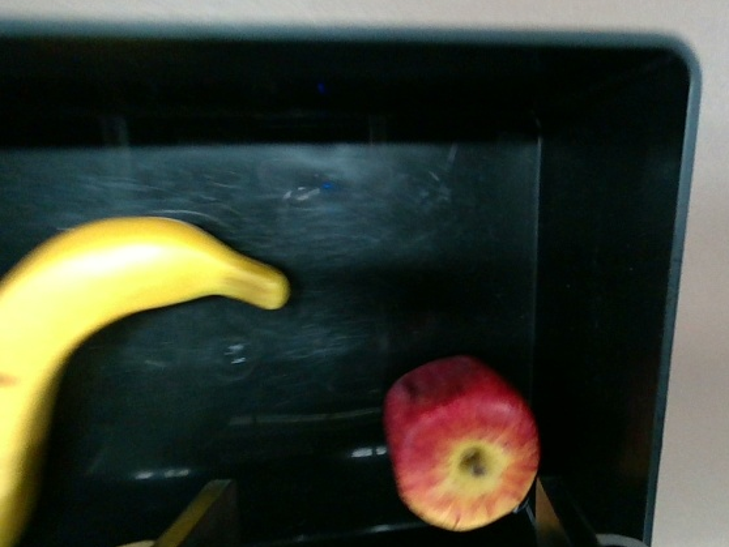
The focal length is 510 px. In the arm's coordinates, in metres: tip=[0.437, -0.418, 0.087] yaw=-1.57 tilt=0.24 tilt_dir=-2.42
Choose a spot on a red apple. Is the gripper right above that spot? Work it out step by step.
Red apple: at (463, 441)
Where the gripper would land: (371, 372)
Gap right in the picture ≈ 0.032 m
Gap up in the picture ≈ -0.006 m
Picture right, in the arm's axes = (cos(yaw), sin(yaw)) = (cos(-1.57), sin(-1.57)) = (0.001, -1.000)
Picture up, in the arm's axes = (-sin(yaw), cos(yaw)) = (1.000, 0.001)
Move = gap right × picture right + gap up × picture up = 0.032 × (0.001, -1.000) + (-0.006) × (1.000, 0.001) = (-0.006, -0.032) m
Goal = tip + move = (0.437, -0.418) + (-0.006, -0.032) = (0.431, -0.450) m
Length of the move = √((-0.006)² + (-0.032)²) = 0.033 m
Lined up (within 0.02 m)? 0.033 ≥ 0.02, so no
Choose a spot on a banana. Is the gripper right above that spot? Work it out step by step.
Banana: at (109, 269)
Where the gripper would land: (371, 372)
Gap right in the picture ≈ -0.100 m
Gap up in the picture ≈ 0.065 m
Picture right, in the arm's axes = (cos(yaw), sin(yaw)) = (cos(-1.57), sin(-1.57)) = (0.001, -1.000)
Picture up, in the arm's axes = (-sin(yaw), cos(yaw)) = (1.000, 0.001)
Move = gap right × picture right + gap up × picture up = -0.100 × (0.001, -1.000) + 0.065 × (1.000, 0.001) = (0.065, 0.100) m
Goal = tip + move = (0.437, -0.418) + (0.065, 0.100) = (0.502, -0.318) m
Length of the move = √(0.065² + 0.100²) = 0.119 m
Lined up (within 0.02 m)? 0.119 ≥ 0.02, so no
